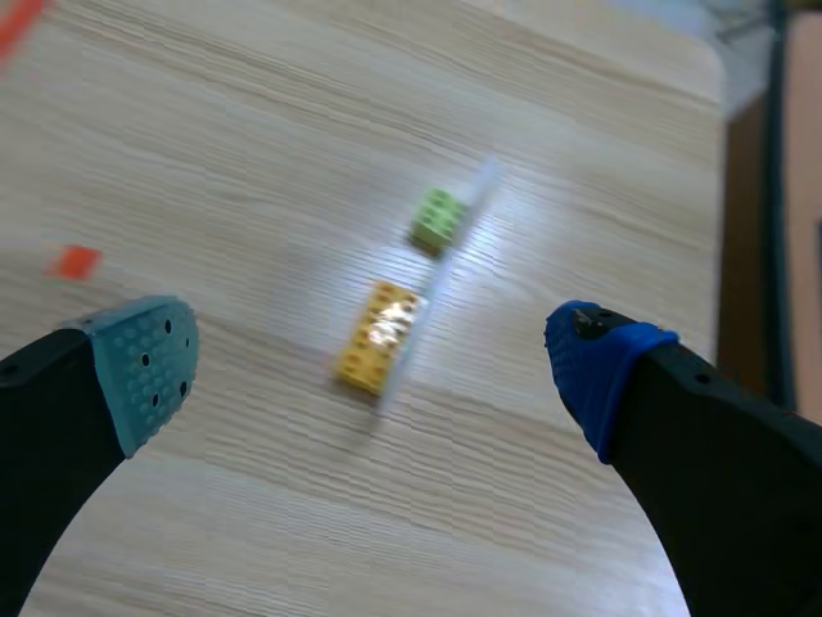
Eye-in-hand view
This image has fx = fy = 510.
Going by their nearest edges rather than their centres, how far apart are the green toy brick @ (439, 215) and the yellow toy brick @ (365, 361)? About 40 mm.
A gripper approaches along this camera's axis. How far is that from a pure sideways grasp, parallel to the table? About 68°.
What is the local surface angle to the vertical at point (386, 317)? About 86°.
